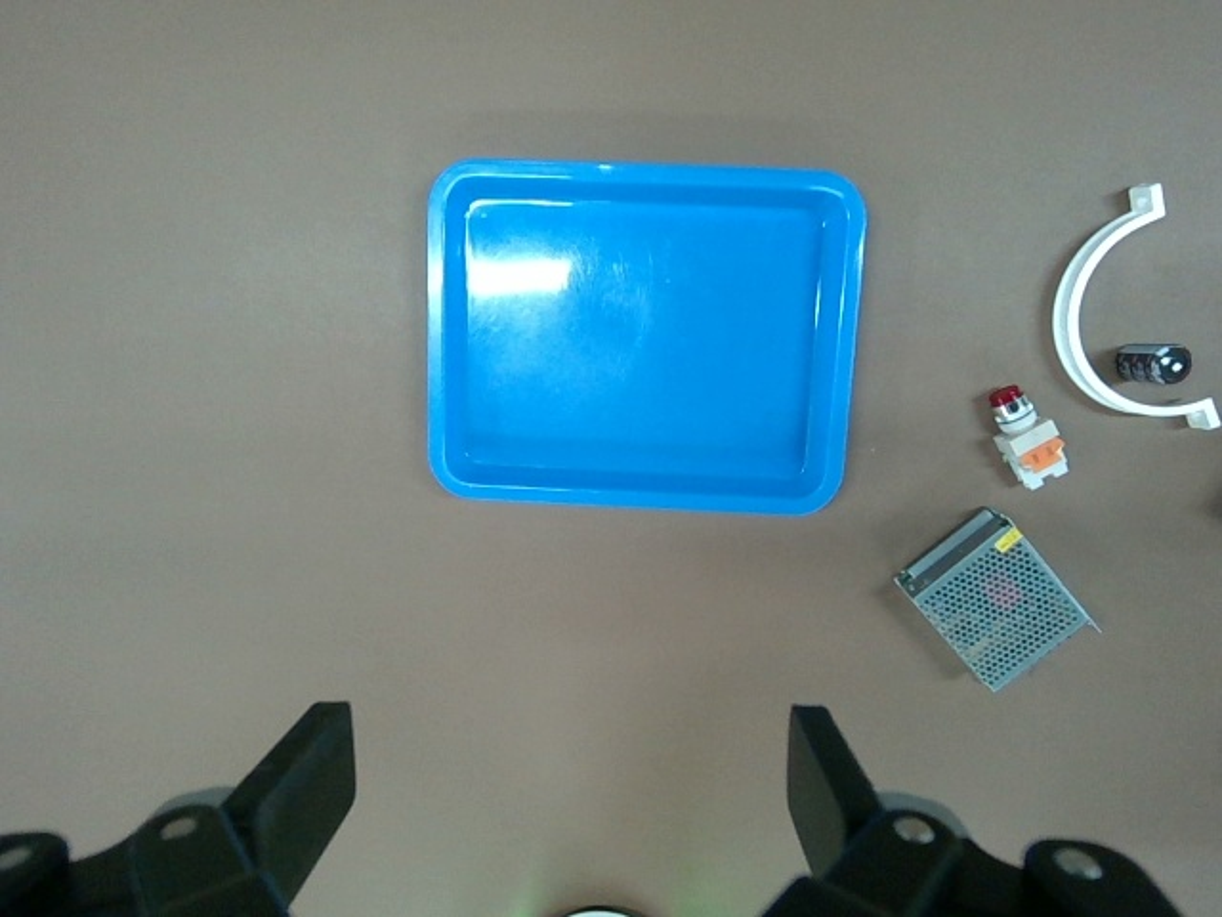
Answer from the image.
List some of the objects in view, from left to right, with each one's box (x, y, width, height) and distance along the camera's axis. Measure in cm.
1. blue plastic tray: [428, 160, 439, 354], 60.4 cm
2. metal power supply: [895, 508, 203, 184], 59.6 cm
3. white curved handle: [1052, 183, 170, 247], 55.5 cm
4. black cylindrical part: [1115, 344, 76, 40], 54.6 cm

